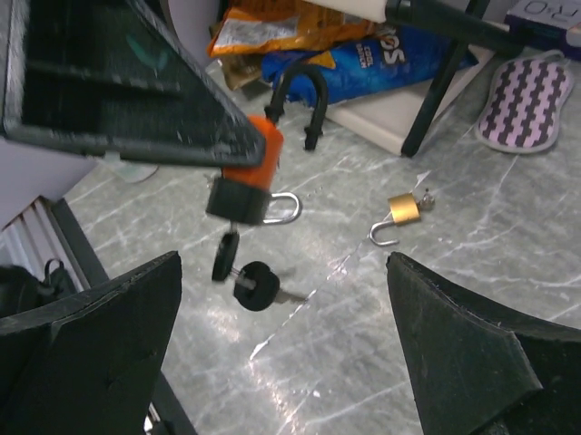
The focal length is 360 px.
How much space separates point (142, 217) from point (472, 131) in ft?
1.700

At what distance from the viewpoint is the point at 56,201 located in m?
0.706

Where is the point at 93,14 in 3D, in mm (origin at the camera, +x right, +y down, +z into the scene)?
(-70, -70, 122)

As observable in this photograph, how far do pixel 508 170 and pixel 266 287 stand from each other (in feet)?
1.297

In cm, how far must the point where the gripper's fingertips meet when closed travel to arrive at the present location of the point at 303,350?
30.0

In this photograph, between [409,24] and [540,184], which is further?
[540,184]

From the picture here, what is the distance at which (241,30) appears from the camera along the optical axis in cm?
59.2

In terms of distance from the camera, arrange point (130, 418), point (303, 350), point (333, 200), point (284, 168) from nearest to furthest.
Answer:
point (130, 418) < point (303, 350) < point (333, 200) < point (284, 168)

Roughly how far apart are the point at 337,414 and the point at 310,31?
51.5cm

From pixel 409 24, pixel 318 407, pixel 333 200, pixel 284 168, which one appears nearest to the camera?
pixel 409 24

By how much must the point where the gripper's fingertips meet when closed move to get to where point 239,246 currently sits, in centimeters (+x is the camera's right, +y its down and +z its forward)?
(-7.7, 2.6, 35.6)

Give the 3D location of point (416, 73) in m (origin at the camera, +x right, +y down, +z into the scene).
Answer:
(0.163, -0.195, 0.487)

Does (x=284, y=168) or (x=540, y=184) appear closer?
(x=540, y=184)

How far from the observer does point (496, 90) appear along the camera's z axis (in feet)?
1.556

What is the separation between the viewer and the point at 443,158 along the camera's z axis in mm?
471

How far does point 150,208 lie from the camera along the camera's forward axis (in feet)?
1.949

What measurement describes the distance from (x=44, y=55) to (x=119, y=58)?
0.072ft

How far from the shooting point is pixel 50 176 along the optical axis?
68.1 centimetres

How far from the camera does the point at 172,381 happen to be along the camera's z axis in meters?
0.447

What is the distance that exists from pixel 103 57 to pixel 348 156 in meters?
0.423

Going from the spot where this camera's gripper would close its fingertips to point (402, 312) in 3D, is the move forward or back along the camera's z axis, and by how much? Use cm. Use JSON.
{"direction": "back", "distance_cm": 2.3}

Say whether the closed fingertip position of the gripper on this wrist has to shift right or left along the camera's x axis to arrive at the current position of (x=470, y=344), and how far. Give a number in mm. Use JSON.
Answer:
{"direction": "right", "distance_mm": 43}

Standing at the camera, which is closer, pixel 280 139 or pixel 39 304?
pixel 280 139

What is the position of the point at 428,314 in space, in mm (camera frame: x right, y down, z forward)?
(37, 28, 101)

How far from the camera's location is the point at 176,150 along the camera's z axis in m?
0.126

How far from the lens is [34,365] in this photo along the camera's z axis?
0.218ft

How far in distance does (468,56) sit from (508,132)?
12.0 centimetres
